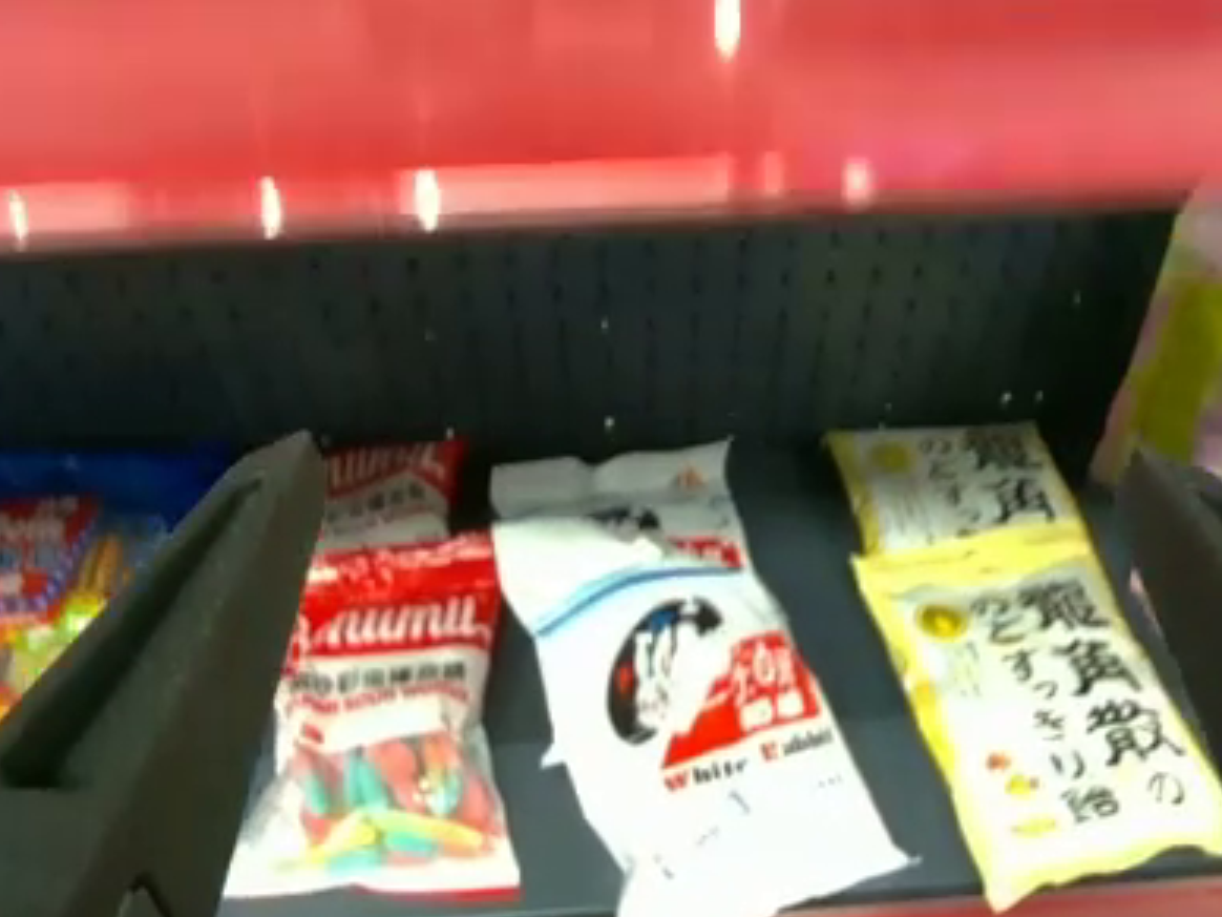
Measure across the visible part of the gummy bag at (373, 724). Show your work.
Real size ≈ 16.1 cm
Opposite edges: (373, 549), (373, 887)
Apparent size = 887 - 549 = 338 px
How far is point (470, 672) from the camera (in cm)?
47.8
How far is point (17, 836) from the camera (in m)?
0.073
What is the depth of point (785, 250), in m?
0.522
